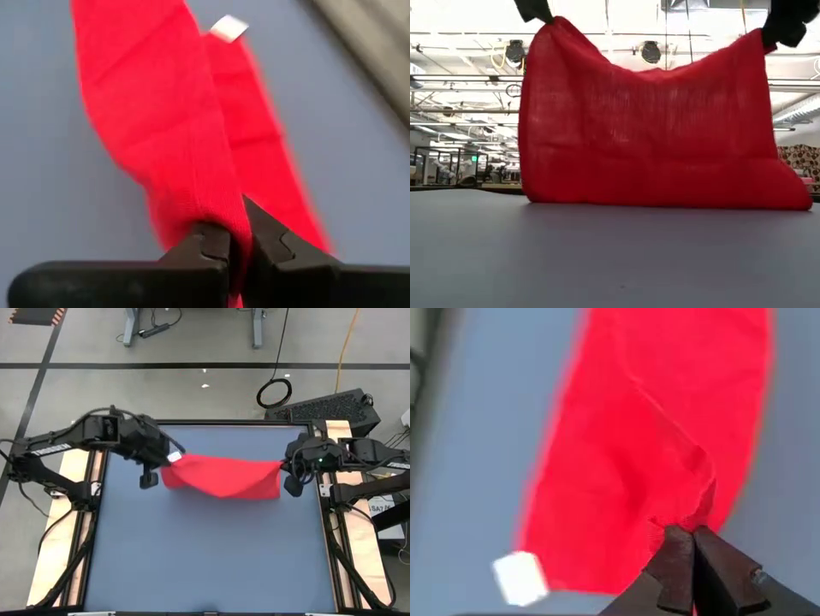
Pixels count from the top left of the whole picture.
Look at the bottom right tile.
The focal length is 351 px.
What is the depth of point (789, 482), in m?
0.408
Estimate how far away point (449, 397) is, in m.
0.439
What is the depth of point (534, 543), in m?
0.377
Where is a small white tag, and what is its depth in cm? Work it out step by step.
Pixel: (519, 577)
Edges: (511, 554), (531, 604)
Size in pixels = sqrt((531 - 511)**2 + (604 - 554)**2) = 54 px
True size ~ 5.9 cm
Depth = focal length * true size / size in pixels = 351 * 5.9 / 54 = 38.4 cm
